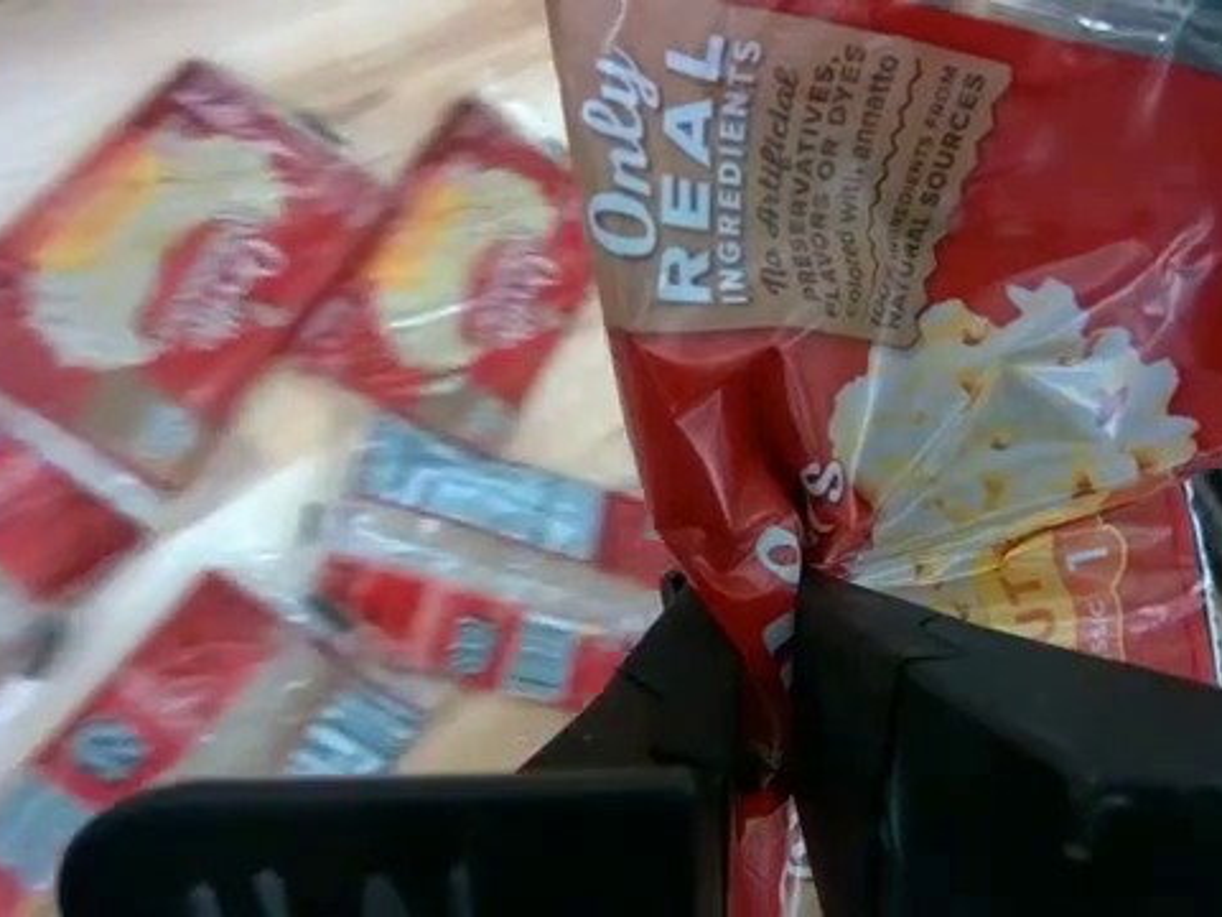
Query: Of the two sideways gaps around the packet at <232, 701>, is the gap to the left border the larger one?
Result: no
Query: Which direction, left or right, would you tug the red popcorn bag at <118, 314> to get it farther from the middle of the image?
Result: left
